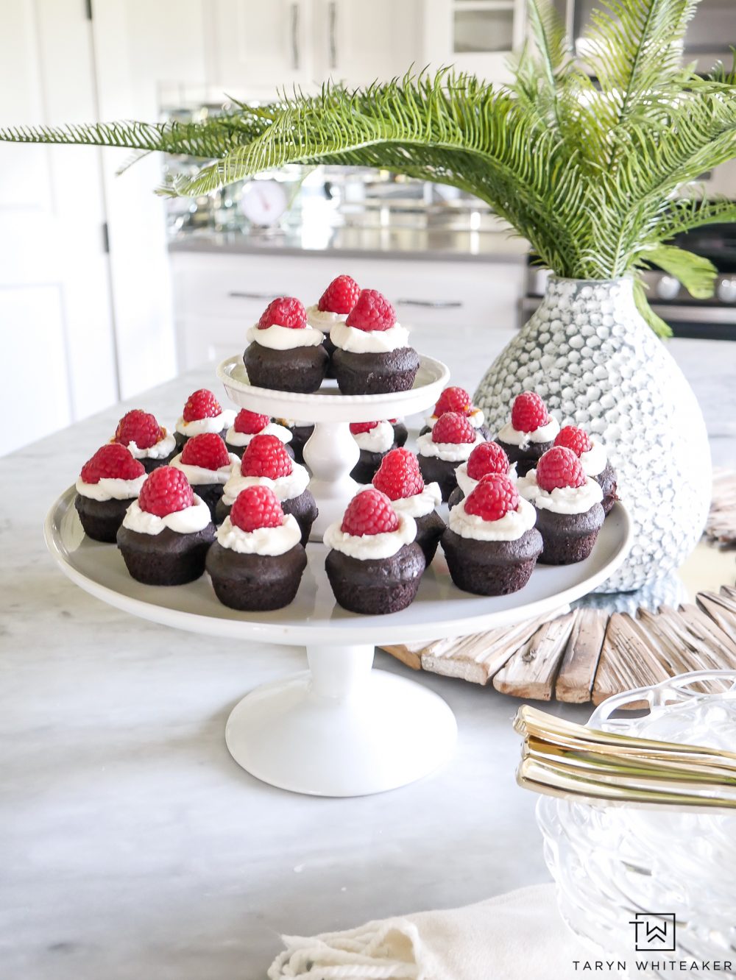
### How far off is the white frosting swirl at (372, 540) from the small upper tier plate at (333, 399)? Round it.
8 cm

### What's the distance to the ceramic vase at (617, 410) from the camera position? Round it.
89 cm

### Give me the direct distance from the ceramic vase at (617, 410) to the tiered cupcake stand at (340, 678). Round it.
24 cm

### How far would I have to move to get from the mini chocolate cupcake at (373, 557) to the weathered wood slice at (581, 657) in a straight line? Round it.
17 cm

